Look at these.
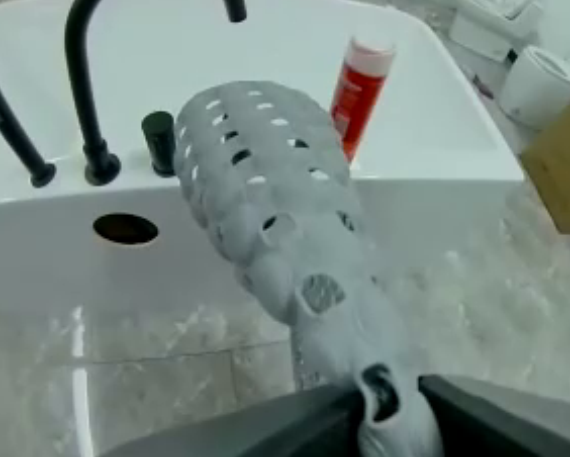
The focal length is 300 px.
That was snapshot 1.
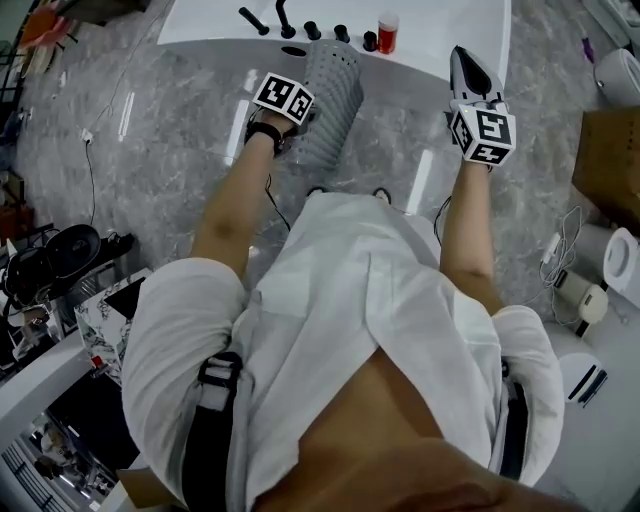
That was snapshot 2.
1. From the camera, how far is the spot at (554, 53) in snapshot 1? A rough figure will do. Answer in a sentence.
In camera coordinates, the spot at (554, 53) in snapshot 1 has a depth of 170cm.
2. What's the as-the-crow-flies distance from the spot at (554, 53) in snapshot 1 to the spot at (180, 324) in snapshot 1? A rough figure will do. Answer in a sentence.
The straight-line distance between the spot at (554, 53) in snapshot 1 and the spot at (180, 324) in snapshot 1 is 317cm.
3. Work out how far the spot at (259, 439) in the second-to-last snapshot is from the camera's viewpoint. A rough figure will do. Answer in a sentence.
Measured from the camera, the spot at (259, 439) in the second-to-last snapshot is 7cm away.
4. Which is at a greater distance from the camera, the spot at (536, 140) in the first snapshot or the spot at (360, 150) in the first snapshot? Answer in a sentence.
Comparing the spot at (536, 140) in the first snapshot with the spot at (360, 150) in the first snapshot, the object at greater depth is the spot at (536, 140) in the first snapshot.
